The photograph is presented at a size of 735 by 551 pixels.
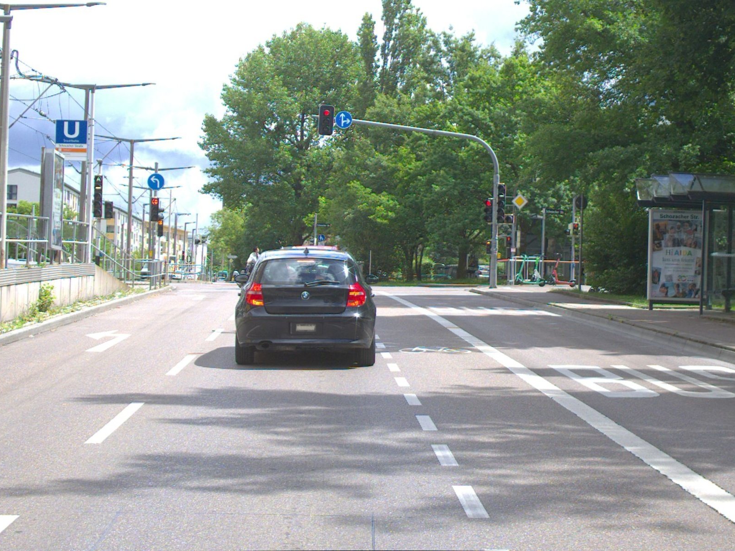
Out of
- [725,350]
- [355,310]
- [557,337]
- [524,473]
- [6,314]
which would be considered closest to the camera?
[524,473]

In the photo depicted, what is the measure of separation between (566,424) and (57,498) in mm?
5369

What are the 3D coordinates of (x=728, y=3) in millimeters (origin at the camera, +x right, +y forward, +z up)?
(6901, 30128, 5172)

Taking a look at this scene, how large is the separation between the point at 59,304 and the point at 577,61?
16732mm

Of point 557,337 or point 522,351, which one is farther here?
point 557,337

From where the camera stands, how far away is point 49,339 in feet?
77.2

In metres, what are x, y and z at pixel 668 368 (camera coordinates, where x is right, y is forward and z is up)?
(3.71, 19.38, -1.14)

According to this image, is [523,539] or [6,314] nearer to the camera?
[523,539]

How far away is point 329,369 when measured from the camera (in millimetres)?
18790

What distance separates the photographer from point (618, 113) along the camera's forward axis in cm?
4457

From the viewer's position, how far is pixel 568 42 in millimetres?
40173

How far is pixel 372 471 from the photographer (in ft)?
34.4

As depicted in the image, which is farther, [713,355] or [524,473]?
[713,355]

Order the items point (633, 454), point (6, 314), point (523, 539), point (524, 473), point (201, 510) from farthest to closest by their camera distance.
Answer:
point (6, 314) → point (633, 454) → point (524, 473) → point (201, 510) → point (523, 539)

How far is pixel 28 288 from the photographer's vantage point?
2565cm

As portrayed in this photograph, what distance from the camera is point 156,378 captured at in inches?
673

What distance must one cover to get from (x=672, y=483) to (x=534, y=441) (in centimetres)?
211

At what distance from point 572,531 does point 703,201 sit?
25.6 m

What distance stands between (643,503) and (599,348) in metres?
13.8

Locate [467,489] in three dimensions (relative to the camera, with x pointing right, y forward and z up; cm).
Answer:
(63, 989, -134)

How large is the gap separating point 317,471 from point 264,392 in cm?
526

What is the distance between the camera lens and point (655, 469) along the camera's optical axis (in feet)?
35.5

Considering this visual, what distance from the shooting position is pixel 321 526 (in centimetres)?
847
